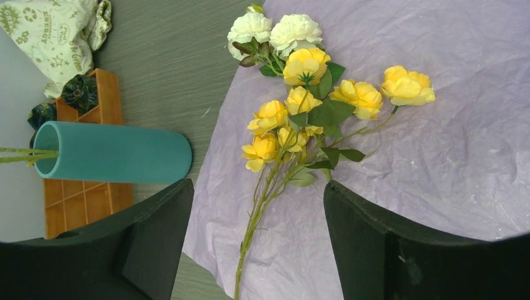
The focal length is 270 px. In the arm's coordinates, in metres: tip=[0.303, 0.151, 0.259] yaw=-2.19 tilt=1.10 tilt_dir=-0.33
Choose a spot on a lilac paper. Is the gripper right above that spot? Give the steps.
Lilac paper: pixel (446, 172)
Where the gripper would land: (348, 191)
Offset right in the picture ≈ 0.110 m
Offset up in the picture ≈ 0.020 m
Picture right, in the arm's axes = (cos(yaw), sin(yaw)) = (cos(-2.19), sin(-2.19)) = (-0.580, -0.814)
Picture up, in the arm's axes = (-sin(yaw), cos(yaw)) = (0.814, -0.580)
Move = offset right * picture right + offset up * picture up = 0.110 * (-0.580, -0.814) + 0.020 * (0.814, -0.580) = (-0.048, -0.101) m
Goal = tip + move = (0.303, 0.151) + (-0.048, -0.101) = (0.255, 0.050) m
Distance to move = sqrt((-0.048)^2 + (-0.101)^2) = 0.112 m
Lined up (within 0.02 m)? 0.112 >= 0.02, so no
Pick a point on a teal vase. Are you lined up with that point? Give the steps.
Teal vase: pixel (109, 153)
Where the gripper would land: (348, 191)
Offset right in the picture ≈ -0.280 m
Offset up in the picture ≈ 0.051 m
Picture right, in the arm's axes = (cos(yaw), sin(yaw)) = (cos(-2.19), sin(-2.19)) = (-0.580, -0.814)
Picture up, in the arm's axes = (-sin(yaw), cos(yaw)) = (0.814, -0.580)
Move = offset right * picture right + offset up * picture up = -0.280 * (-0.580, -0.814) + 0.051 * (0.814, -0.580) = (0.204, 0.198) m
Goal = tip + move = (0.303, 0.151) + (0.204, 0.198) = (0.507, 0.349) m
Distance to move = sqrt(0.204^2 + 0.198^2) = 0.284 m
Lined up (within 0.02 m)? 0.284 >= 0.02, so no
